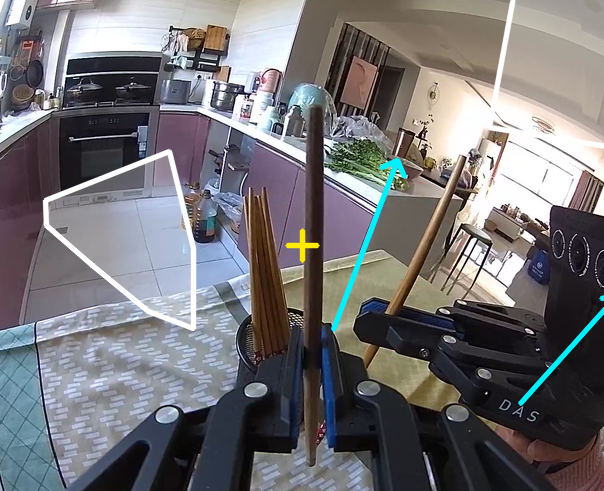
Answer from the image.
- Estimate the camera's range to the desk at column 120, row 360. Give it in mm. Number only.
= 249
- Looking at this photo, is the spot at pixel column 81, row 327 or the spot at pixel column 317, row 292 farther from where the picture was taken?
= spot at pixel column 81, row 327
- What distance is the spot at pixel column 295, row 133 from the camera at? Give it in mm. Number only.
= 1361
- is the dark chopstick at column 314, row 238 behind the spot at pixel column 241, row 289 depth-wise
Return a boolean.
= false
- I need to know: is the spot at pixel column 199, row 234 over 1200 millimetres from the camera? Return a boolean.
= true
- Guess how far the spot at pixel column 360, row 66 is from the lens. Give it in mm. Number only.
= 3174
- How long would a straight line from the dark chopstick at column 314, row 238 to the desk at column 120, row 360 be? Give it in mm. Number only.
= 277
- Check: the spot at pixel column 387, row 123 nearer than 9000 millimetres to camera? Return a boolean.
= true
